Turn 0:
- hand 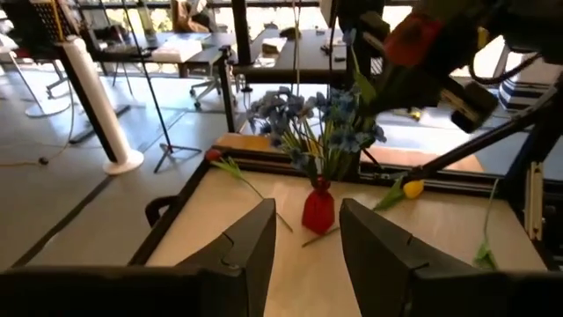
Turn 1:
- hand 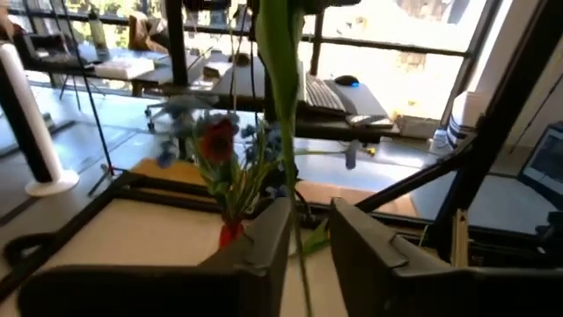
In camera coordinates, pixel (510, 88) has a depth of 40.8 centimeters.
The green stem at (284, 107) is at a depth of 12.6 centimeters.
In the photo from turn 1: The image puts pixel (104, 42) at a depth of 213.4 centimeters.
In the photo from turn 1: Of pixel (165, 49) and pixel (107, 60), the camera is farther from pixel (165, 49).
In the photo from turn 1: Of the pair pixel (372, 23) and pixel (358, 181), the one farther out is pixel (372, 23).
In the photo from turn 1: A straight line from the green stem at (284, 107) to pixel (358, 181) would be 222.5 centimeters long.
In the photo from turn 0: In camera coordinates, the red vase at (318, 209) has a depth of 56.0 centimeters.
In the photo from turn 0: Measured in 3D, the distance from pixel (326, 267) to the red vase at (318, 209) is 10.6 centimeters.
